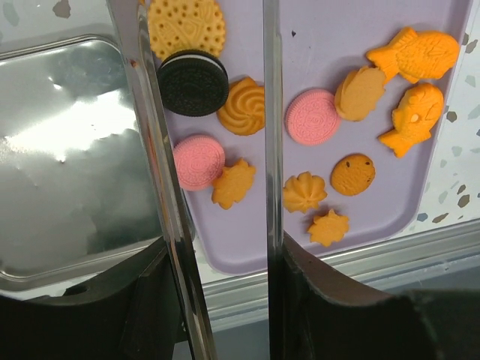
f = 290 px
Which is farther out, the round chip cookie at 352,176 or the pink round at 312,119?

the round chip cookie

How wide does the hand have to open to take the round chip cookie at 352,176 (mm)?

~39 millimetres

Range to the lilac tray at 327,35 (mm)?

~198 millimetres

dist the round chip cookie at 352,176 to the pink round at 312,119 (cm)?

~7 centimetres

